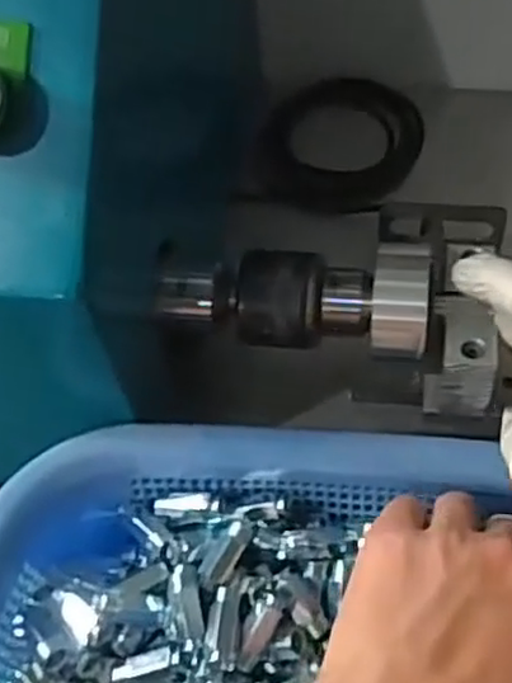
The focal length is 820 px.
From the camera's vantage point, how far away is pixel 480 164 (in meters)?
0.484

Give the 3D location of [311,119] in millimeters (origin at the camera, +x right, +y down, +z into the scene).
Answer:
(35, -140, 506)

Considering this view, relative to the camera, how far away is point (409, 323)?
315mm

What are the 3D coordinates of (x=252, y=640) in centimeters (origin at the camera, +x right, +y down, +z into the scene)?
(-0.1, 10.9, 30.5)

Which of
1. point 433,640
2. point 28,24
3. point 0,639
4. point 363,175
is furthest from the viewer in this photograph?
point 363,175

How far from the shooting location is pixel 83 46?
268 mm

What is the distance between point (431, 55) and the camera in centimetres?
49.6

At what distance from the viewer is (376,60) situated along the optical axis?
0.502m

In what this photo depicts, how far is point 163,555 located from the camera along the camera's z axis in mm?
330

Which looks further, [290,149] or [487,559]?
[290,149]

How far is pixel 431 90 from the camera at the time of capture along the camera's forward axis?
1.666 feet

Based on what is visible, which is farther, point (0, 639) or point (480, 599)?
point (0, 639)

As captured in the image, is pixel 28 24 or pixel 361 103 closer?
pixel 28 24

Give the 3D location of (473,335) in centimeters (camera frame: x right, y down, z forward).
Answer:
(8.6, -0.2, 31.9)

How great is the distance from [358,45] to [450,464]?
11.61 inches

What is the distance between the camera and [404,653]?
0.780ft

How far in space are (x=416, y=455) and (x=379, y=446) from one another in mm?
15

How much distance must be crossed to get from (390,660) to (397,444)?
101mm

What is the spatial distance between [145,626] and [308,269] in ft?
0.495

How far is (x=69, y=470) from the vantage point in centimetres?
32.7

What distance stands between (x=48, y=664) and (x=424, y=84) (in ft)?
1.282

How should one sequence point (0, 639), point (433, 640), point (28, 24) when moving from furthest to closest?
point (0, 639) > point (28, 24) > point (433, 640)

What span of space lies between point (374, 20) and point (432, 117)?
6.9 centimetres
